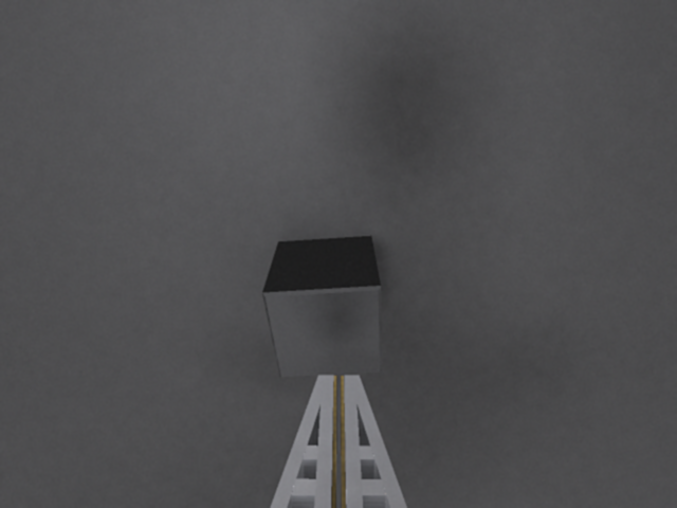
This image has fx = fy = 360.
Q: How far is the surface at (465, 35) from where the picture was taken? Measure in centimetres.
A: 9.8
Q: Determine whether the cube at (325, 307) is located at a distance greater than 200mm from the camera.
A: No
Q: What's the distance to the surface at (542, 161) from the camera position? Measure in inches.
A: 4.5
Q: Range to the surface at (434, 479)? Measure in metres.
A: 0.199
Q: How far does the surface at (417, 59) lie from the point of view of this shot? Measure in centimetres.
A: 10.1
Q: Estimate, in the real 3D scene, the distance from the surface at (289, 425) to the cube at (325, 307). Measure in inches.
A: 4.1
